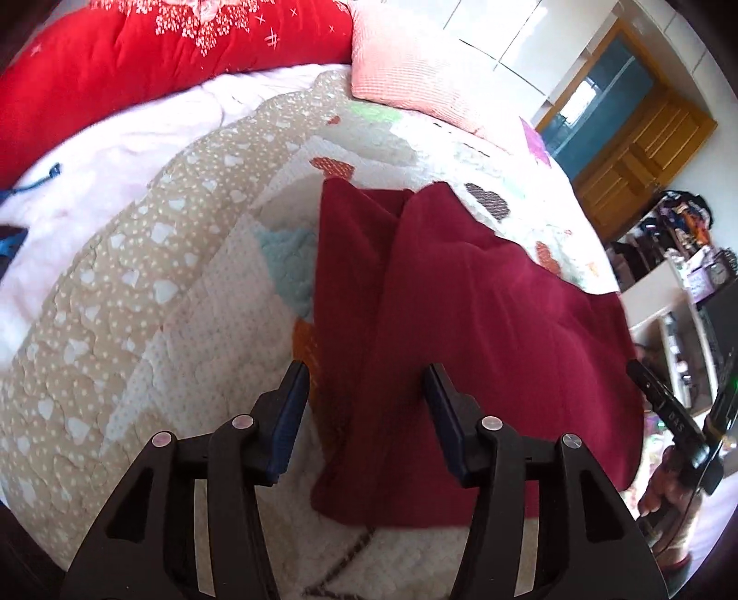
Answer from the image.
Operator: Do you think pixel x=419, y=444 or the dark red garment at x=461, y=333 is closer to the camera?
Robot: Pixel x=419, y=444.
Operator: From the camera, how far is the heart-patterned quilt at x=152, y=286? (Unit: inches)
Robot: 5.2 inches.
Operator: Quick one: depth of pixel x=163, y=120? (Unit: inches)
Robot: 8.5 inches.
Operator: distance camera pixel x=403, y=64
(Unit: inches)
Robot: 13.1 inches.
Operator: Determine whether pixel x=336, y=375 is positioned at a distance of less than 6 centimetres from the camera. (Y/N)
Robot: N.
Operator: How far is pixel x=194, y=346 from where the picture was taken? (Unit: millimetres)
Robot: 128 millimetres.
